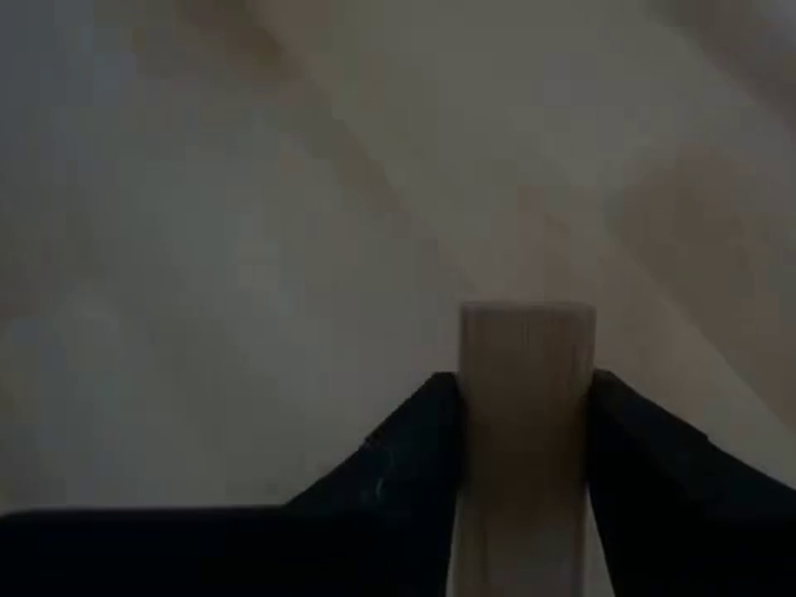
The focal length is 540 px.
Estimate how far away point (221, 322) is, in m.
0.164
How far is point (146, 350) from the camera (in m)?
0.162
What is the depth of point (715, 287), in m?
0.162
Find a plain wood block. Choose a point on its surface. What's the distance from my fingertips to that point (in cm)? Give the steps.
Where the fingertips would meet: pixel (520, 392), depth ≈ 10.9 cm
Plain wood block: pixel (526, 417), depth ≈ 9.4 cm
Ahead = object depth - fingertip depth = 9.4 - 10.9 = -1.5 cm
Right of the fingertips ≈ 0.0 cm
Down from the fingertips ≈ 0.2 cm
Total distance = √(ahead² + right² + down²) = √((-1.5)² + 0.0² + 0.2²) = 1.5 cm
